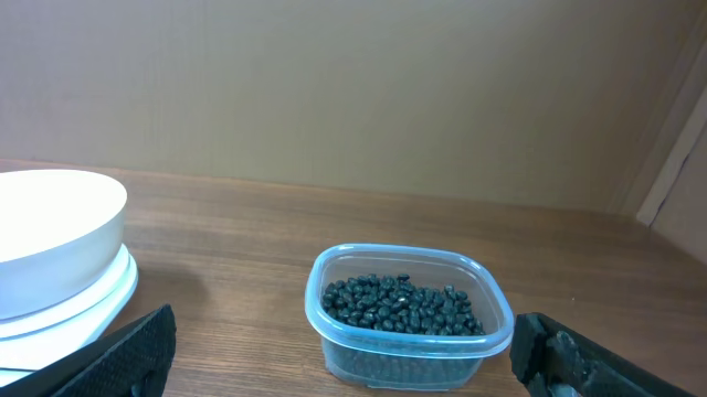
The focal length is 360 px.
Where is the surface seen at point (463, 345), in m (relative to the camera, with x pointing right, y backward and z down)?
(0.077, -0.241, 0.100)

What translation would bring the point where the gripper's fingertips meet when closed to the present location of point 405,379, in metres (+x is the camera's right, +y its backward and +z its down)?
(0.044, -0.180, 0.106)

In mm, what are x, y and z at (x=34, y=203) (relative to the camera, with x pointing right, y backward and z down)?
(-310, -348, 5)

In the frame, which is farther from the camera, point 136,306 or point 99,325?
point 136,306

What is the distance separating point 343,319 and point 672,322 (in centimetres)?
38.4

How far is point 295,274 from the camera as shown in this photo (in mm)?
410

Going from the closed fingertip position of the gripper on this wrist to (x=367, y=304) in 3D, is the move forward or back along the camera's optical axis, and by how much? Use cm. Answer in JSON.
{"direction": "forward", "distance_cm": 19.8}

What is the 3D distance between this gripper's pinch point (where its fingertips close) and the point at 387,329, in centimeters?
19.5

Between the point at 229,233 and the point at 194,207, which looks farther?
the point at 194,207

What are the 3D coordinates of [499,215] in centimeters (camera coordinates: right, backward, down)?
(25.2, -60.1, 3.0)

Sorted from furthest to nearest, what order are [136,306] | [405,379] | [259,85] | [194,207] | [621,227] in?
[621,227] → [259,85] → [194,207] → [136,306] → [405,379]

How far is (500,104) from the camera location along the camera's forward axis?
575 mm

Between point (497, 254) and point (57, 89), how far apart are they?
0.724 metres

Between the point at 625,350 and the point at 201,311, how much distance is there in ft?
1.374

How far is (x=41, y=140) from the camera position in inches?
23.93

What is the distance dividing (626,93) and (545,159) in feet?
0.504

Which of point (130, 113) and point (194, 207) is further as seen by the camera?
point (130, 113)

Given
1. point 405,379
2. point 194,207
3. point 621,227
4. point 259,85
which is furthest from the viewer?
point 621,227

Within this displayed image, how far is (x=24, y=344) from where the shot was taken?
264 millimetres

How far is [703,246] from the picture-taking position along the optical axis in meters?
0.541

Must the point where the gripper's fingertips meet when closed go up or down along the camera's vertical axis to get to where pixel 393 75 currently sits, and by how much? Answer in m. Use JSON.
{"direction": "up", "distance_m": 0.226}

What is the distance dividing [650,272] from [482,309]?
1.127ft

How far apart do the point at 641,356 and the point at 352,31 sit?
20.69 inches

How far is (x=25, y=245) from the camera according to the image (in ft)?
1.106

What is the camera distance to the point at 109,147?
612 millimetres

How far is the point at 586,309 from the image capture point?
0.403 metres

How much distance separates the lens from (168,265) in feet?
1.319
